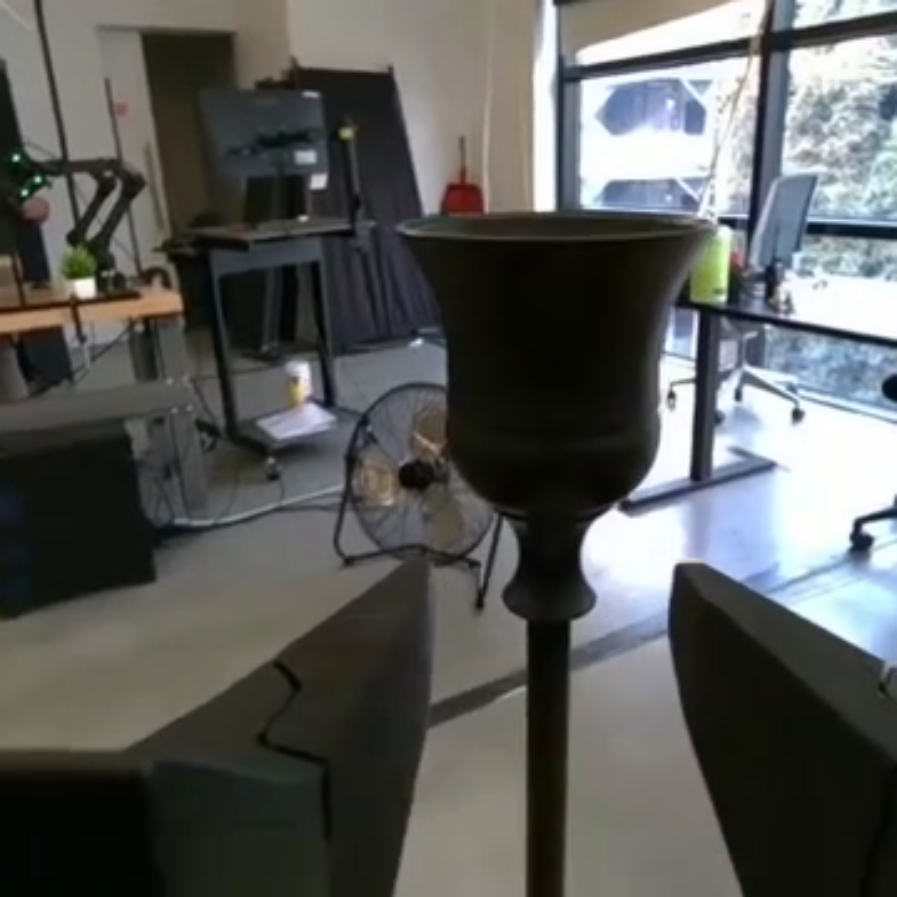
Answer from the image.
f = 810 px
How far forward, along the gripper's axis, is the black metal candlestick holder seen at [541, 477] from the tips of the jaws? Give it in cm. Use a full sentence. Looking down the gripper's axis, the fingertips are behind the black metal candlestick holder seen at [541, 477] by 0.6 cm.
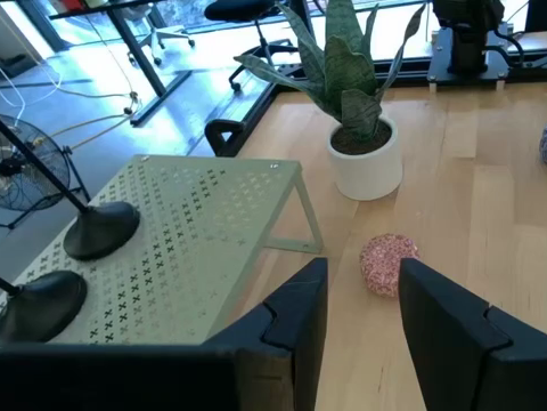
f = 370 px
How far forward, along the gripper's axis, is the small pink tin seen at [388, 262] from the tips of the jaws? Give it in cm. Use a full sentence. Looking down the gripper's axis, the fingertips are behind the small pink tin seen at [388, 262] by 23.9 cm.
